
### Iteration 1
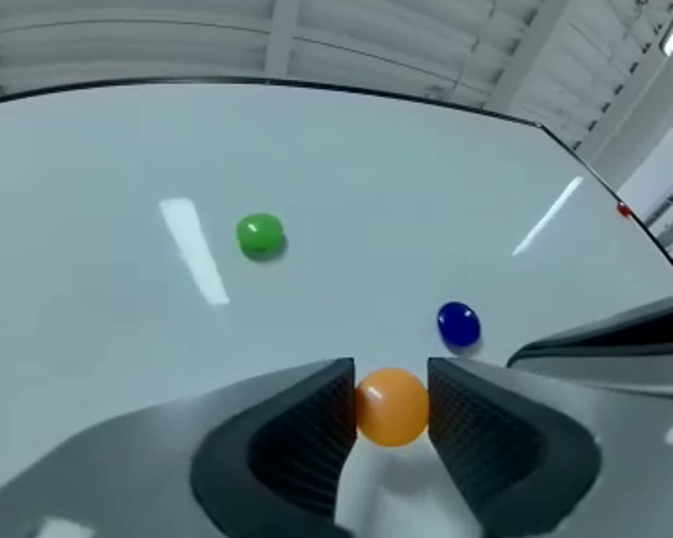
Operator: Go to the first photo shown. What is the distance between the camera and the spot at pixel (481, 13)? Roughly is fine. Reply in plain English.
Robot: Relative to the camera, the spot at pixel (481, 13) sits at a depth of 103cm.

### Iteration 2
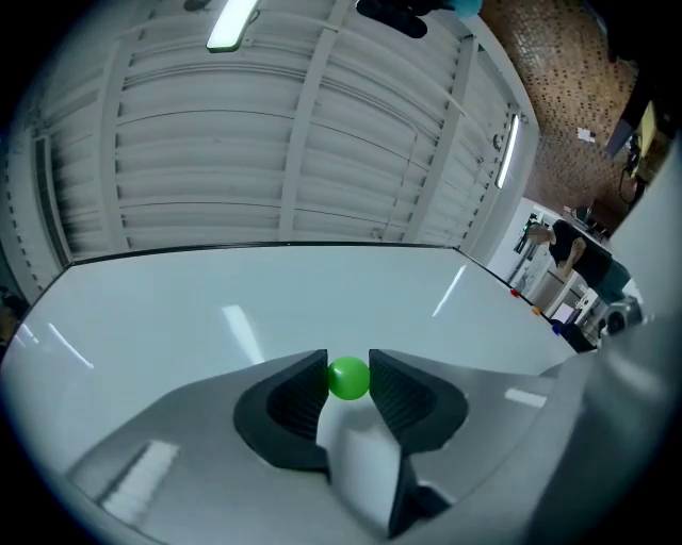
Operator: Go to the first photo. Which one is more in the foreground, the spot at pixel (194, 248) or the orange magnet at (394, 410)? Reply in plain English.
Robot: Of the orange magnet at (394, 410) and the spot at pixel (194, 248), the one nearer the lens is the orange magnet at (394, 410).
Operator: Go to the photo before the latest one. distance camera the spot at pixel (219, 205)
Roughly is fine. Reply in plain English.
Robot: Seen from the camera, the spot at pixel (219, 205) lies at a depth of 18cm.
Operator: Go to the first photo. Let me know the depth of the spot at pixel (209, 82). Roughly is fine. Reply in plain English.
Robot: From where the picture was taken, the spot at pixel (209, 82) is about 28cm away.
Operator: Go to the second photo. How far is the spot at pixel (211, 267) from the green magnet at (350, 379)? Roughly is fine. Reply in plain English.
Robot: distance from the spot at pixel (211, 267) to the green magnet at (350, 379) is roughly 23cm
